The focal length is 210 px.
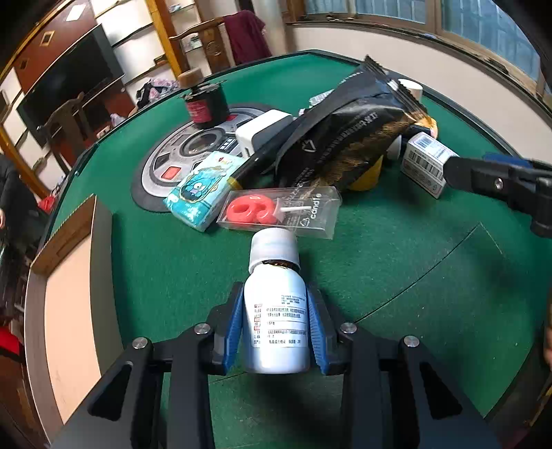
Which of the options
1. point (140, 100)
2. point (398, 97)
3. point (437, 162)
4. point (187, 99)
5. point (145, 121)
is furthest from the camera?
point (140, 100)

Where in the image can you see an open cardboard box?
(69,276)

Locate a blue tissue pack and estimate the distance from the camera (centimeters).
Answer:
(200, 193), 16.8 centimeters

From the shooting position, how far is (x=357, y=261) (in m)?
0.135

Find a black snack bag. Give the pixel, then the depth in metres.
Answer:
(345, 138), 0.107 metres

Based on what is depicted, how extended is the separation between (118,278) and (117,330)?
55 mm

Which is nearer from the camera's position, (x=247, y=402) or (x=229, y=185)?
(x=247, y=402)

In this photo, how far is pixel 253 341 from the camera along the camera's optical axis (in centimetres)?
8.8

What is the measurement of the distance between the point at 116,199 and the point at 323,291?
290 mm

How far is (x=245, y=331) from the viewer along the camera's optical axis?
0.308 ft

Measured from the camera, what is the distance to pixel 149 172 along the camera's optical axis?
0.807 feet

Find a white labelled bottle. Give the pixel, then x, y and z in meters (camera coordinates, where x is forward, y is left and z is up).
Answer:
(276, 321), at (0.090, -0.001, -0.040)

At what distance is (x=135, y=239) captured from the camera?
0.606ft

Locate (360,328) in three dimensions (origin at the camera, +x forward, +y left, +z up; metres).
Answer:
(0.076, -0.035, -0.040)

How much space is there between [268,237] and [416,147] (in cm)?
14.3

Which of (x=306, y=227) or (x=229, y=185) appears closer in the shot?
(x=306, y=227)

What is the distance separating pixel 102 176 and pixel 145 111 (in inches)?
11.96

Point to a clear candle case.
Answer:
(283, 211)

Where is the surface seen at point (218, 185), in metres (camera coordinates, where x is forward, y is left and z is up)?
(0.169, 0.047, 0.039)

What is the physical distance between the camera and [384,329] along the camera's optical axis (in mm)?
107

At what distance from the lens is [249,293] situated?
0.341 feet

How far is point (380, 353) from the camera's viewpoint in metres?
0.065
